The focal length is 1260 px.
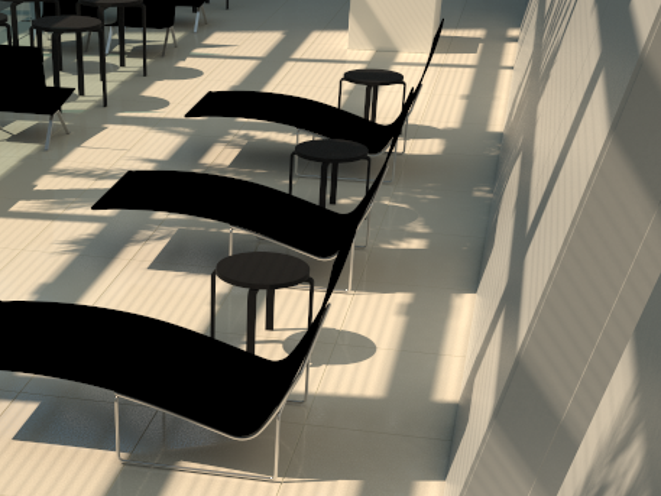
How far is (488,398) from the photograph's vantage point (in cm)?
578

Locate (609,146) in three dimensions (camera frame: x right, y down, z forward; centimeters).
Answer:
(101, -34, 499)

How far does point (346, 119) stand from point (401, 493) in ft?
19.7

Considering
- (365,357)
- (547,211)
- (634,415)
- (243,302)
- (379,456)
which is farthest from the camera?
(243,302)

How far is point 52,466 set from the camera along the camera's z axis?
631 centimetres

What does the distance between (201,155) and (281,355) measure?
14.4 ft

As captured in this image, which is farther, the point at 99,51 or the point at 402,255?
the point at 99,51

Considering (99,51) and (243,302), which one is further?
(99,51)

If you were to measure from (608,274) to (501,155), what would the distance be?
6740 mm

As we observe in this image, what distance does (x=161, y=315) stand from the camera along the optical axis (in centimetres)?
827

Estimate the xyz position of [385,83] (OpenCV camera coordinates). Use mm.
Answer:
(476, -1427, 12386)

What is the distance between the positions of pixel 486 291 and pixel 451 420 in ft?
4.02

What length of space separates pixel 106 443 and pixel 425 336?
7.92 feet

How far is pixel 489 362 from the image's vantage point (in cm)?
630

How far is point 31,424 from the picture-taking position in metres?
6.74

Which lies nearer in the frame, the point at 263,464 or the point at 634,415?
the point at 634,415

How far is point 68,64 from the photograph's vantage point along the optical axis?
1517 cm

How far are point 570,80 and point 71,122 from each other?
6585 mm

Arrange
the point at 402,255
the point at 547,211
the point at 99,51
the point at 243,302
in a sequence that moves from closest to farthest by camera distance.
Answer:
the point at 547,211
the point at 243,302
the point at 402,255
the point at 99,51

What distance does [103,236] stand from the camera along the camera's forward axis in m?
9.69

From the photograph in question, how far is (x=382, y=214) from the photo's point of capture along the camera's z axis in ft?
34.2

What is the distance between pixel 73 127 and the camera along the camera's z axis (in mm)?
12581

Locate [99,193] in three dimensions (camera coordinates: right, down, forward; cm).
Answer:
(-189, -45, 1069)
